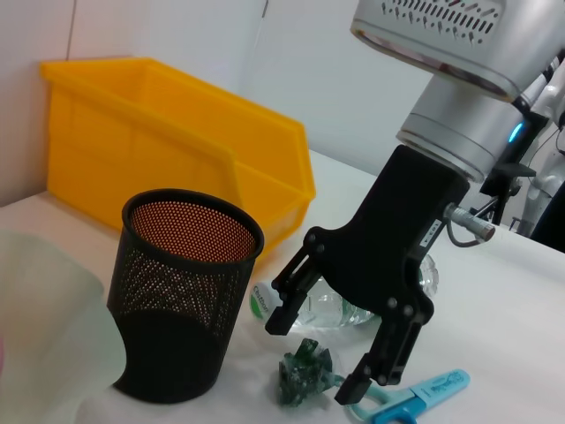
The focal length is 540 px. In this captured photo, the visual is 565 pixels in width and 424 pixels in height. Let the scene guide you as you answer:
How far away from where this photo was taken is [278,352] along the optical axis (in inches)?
15.51

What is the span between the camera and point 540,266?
2.261 ft

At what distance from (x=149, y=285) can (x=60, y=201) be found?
9.40 inches

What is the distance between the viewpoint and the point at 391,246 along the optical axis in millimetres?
298

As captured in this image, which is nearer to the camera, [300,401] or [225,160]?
[300,401]

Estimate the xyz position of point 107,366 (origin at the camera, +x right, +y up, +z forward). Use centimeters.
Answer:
(-8.3, -7.5, 26.8)

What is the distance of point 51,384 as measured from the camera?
0.950 ft

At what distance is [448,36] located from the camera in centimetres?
24.5

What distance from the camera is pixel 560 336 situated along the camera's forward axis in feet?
1.77

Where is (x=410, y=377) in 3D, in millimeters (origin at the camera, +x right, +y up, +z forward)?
(103, -125, 414)

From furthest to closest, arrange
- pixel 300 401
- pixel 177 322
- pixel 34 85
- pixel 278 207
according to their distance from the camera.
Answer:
pixel 278 207 > pixel 34 85 > pixel 300 401 > pixel 177 322

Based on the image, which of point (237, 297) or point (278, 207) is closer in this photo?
point (237, 297)

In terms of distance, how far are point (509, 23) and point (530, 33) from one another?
0.033ft

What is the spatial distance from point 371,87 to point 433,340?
443mm

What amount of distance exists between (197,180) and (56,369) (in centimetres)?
17.0

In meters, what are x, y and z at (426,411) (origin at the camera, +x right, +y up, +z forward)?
(0.107, -0.140, 0.384)

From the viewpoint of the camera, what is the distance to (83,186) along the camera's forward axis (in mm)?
469

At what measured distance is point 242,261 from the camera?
0.29m

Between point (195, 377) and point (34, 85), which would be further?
point (34, 85)

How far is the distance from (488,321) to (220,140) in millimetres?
316

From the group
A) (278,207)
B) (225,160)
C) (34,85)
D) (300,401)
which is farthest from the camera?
(278,207)

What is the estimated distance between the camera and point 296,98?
839 mm

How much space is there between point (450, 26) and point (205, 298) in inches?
7.18
